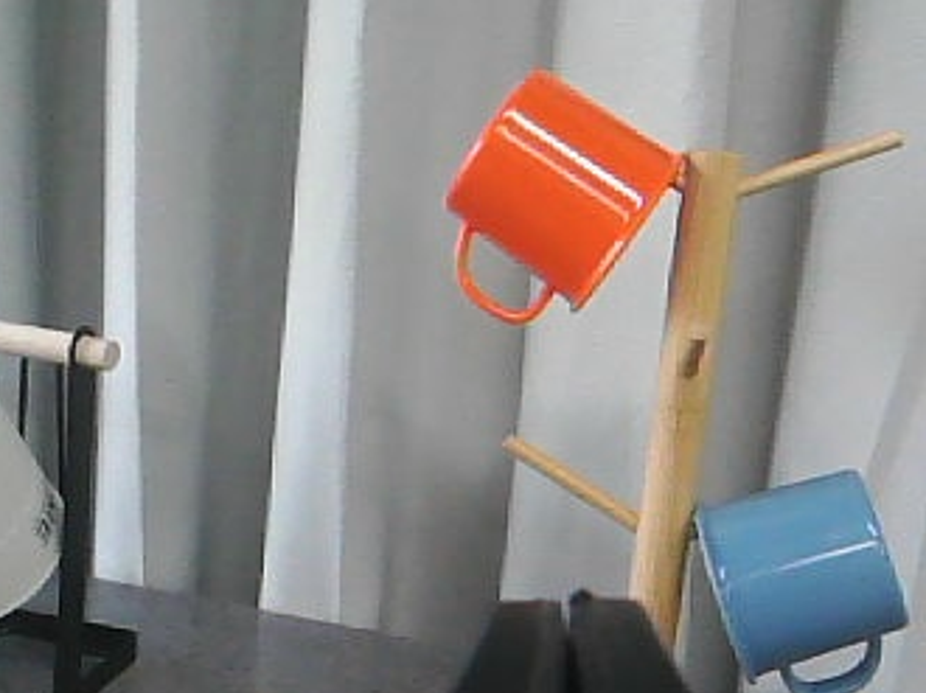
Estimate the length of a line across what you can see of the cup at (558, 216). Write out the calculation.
True size ≈ 6.7 cm
Endpoints: (470, 155), (618, 257)
Size in the image = √((618 - 470)² + (257 - 155)²) = 180 px
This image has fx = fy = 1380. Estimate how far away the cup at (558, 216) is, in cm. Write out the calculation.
Distance from the camera = focal length × true size / size in the image = 1380 × 6.7 / 180 = 51.4 cm
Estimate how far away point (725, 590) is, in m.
0.533
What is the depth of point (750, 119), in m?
0.684
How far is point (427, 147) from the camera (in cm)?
71.5
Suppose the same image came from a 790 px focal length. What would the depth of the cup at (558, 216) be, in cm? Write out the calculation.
Distance from the camera = focal length × true size / size in the image = 790 × 6.7 / 180 = 29.4 cm
